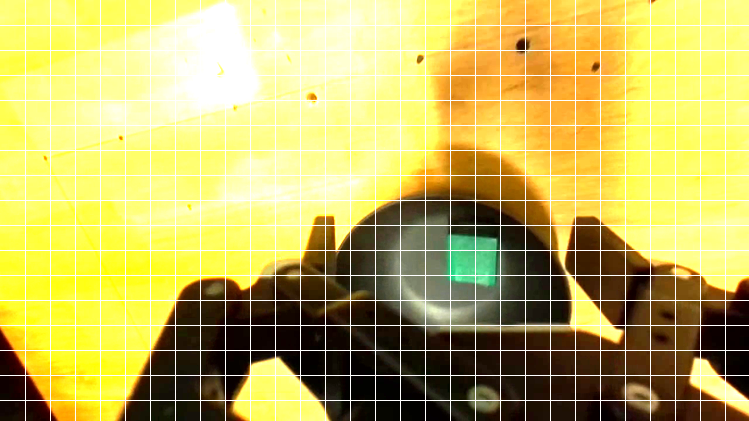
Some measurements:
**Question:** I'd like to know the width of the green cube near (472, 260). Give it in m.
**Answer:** About 0.039 meters.

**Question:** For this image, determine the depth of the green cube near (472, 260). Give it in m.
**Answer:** The depth is 0.344 meters.

